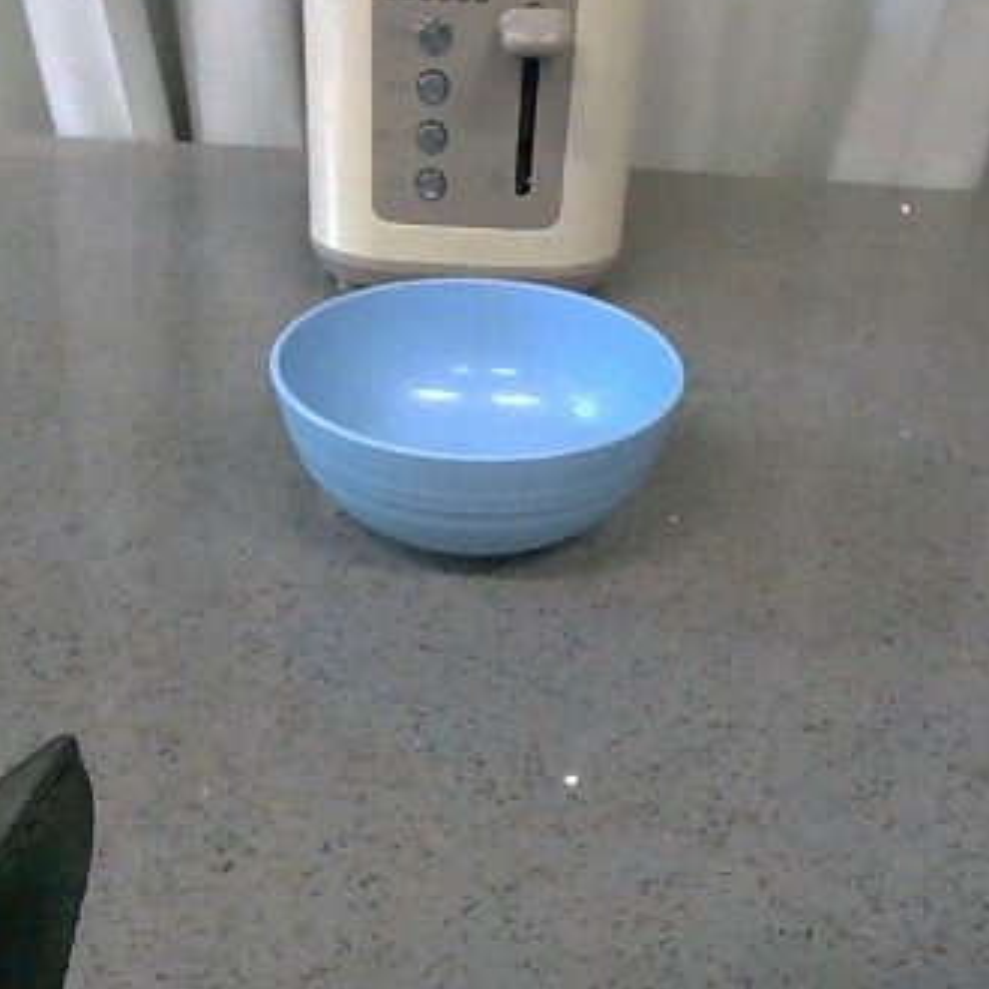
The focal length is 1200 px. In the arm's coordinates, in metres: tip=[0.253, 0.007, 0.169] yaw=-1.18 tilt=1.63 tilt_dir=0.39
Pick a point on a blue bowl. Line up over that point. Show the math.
Blue bowl: at (472, 415)
Going straight down, the gripper lands: below the picture
Gap right in the picture ~ -0.003 m
Gap up in the picture ~ 0.336 m
Picture right, in the arm's axes = (cos(yaw), sin(yaw)) = (cos(-1.18), sin(-1.18)) = (0.381, -0.925)
Picture up, in the arm's axes = (-sin(yaw), cos(yaw)) = (0.925, 0.381)
Move = gap right * picture right + gap up * picture up = -0.003 * (0.381, -0.925) + 0.336 * (0.925, 0.381) = (0.310, 0.131) m
Target = tip + move = (0.253, 0.007) + (0.310, 0.131) = (0.563, 0.138) m
Length of the move = sqrt(0.310**2 + 0.131**2) = 0.337 m
Lined up already (within 0.02 m)? 0.337 >= 0.02, so no
